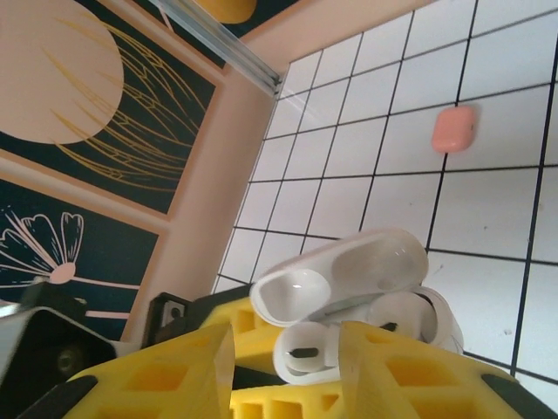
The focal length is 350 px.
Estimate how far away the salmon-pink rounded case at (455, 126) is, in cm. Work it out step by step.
Physical span ≈ 5.8 cm
Opposite edges: (455, 106), (455, 152)
Span in pixels = 152 - 106 = 46 px
Distance from the camera = focal length × physical span / span in pixels = 350 × 5.8 / 46 = 44.1 cm
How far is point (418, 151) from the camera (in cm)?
46.0
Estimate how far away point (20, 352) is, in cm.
9.6
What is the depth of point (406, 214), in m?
0.438
